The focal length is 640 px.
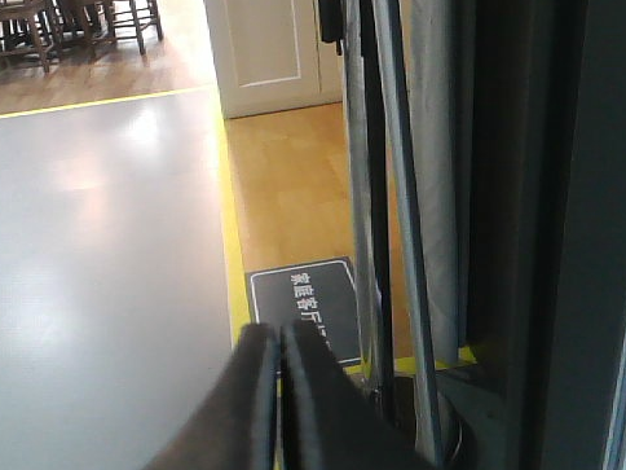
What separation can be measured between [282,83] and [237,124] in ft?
1.21

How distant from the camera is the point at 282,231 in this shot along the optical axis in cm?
204.5

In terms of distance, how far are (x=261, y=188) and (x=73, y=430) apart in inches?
48.24

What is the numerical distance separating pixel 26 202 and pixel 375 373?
1.63 m

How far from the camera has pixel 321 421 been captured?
8.2 cm

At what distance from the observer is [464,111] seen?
1.09m

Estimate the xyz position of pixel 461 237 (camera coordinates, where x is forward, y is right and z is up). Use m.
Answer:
(1.281, 0.292, -0.005)

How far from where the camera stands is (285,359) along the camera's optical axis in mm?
101

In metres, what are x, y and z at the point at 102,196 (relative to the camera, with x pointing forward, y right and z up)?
(2.256, -0.763, 0.139)

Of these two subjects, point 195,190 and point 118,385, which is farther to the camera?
point 195,190

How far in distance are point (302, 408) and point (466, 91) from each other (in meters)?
1.05

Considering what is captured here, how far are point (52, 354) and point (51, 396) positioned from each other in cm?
15.4

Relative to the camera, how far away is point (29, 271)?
1.86 meters

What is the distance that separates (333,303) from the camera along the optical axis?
1.66 meters

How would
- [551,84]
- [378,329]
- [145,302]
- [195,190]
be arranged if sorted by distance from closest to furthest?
[551,84] < [378,329] < [145,302] < [195,190]

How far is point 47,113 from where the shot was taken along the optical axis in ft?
10.29

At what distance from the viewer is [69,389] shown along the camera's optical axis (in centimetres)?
140.6

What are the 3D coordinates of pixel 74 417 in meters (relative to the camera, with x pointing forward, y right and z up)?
(1.326, -0.501, -0.382)

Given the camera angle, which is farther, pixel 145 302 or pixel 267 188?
pixel 267 188

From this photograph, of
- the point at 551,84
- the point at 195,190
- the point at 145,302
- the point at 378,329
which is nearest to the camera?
the point at 551,84

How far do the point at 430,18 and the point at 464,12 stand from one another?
0.176 ft

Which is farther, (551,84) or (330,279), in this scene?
(330,279)

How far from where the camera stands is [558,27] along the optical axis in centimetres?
29.2
